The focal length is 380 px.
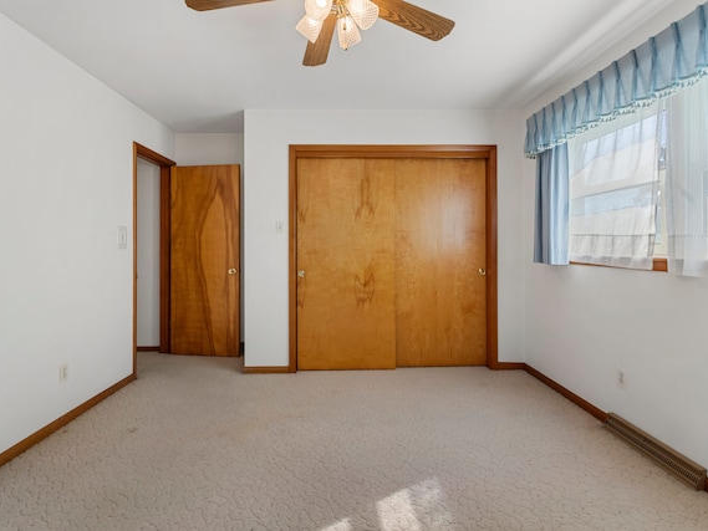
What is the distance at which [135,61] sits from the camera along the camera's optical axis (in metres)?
2.50

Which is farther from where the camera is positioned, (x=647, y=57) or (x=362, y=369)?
(x=362, y=369)

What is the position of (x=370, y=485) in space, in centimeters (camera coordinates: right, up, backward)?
(8, -108, -185)

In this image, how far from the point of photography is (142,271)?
420 cm

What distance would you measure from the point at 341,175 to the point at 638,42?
2273mm

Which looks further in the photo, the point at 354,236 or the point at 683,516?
the point at 354,236

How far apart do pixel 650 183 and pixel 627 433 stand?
57.3 inches

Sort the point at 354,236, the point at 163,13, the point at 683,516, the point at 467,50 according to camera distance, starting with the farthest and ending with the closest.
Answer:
the point at 354,236
the point at 467,50
the point at 163,13
the point at 683,516

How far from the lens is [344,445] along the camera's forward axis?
222cm

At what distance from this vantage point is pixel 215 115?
3.57m

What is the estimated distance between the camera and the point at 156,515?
1630 mm

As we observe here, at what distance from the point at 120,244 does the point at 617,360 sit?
12.4 ft

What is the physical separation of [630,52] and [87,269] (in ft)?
12.3

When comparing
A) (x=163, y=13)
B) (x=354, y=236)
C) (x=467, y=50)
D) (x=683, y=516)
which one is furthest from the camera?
(x=354, y=236)

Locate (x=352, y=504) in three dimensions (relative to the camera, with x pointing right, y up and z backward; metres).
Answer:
(-0.01, -1.09, -1.72)

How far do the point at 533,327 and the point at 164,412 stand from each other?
313 cm

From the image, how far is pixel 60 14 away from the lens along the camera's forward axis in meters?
2.00

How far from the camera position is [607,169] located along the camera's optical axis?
244cm

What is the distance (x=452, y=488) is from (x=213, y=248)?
318cm

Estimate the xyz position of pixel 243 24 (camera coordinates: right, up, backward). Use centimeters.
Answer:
(-63, 137, -213)

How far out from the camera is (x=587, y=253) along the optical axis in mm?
2650

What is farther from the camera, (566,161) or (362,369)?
(362,369)

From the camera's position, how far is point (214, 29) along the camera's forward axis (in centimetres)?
216
